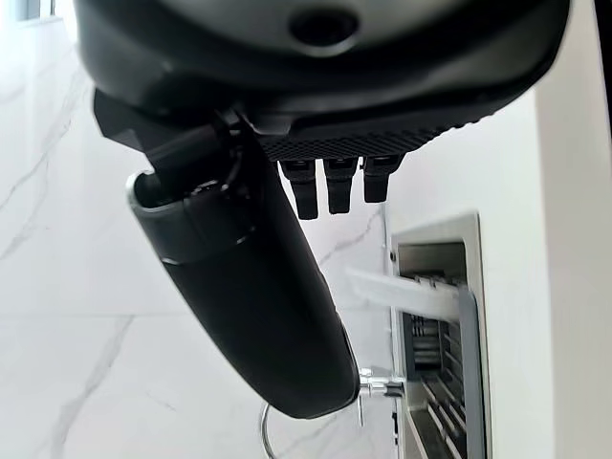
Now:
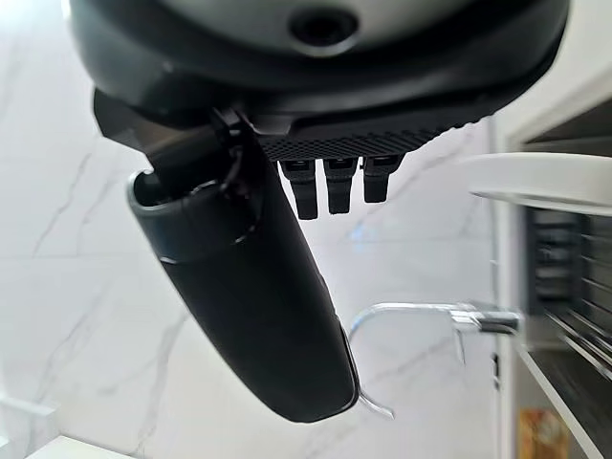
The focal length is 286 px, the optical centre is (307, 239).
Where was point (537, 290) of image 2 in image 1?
[415, 359]
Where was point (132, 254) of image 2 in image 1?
[39, 317]
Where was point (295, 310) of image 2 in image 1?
on the gripper
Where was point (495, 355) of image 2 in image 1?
[395, 414]
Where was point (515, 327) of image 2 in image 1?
[403, 391]
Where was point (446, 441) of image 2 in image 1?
out of view
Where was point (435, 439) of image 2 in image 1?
out of view
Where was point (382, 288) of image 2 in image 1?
hidden
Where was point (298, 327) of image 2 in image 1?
on the gripper
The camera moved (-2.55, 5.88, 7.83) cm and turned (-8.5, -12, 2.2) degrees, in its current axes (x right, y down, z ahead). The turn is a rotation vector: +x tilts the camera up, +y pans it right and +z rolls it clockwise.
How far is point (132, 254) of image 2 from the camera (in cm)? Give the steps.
In image 1: (39, 317)
Lens distortion: small
Corrected for the turn = (39, 317) rotated by (8.5, 12, -2.2) degrees = (141, 272)
Parallax in y = 272 - 254 = 18 px
Pixels from centre = 272 - 239 = 33 px
Depth = (focal length × move down - pixels from centre × move ahead) / parallax = (286 × 5.88 - 33 × 7.83) / 18 = (1681.68 - 258.39) / 18 = 1423.29 / 18 = 79.1 cm
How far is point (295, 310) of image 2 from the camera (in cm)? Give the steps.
In image 1: it moves with the camera, so can't triangulate
Estimated depth ≈ 6.8 cm
